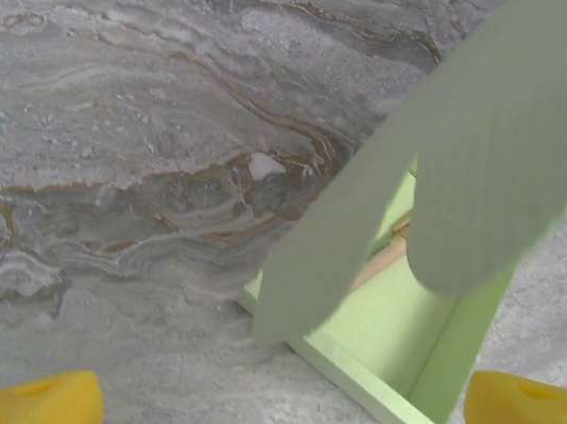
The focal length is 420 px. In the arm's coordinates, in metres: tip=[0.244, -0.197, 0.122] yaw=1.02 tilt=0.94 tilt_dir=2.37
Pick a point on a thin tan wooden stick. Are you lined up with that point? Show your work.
Thin tan wooden stick: pixel (394, 252)
Where the gripper would land if lowered straight down: (212, 420)
Offset right in the picture ≈ 0.100 m
Offset up in the picture ≈ 0.092 m
Picture right, in the arm's axes = (cos(yaw), sin(yaw)) = (cos(1.02), sin(1.02)) = (0.523, 0.852)
Picture up, in the arm's axes = (-sin(yaw), cos(yaw)) = (-0.852, 0.523)
Move = offset right · picture right + offset up · picture up = 0.100 · (0.523, 0.852) + 0.092 · (-0.852, 0.523) = (-0.026, 0.133) m
New position = tip + move = (0.244, -0.197) + (-0.026, 0.133) = (0.218, -0.064) m
Length of the move = √((-0.026)² + 0.133²) = 0.136 m
Lined up (within 0.02 m)? 0.136 ≥ 0.02, so no
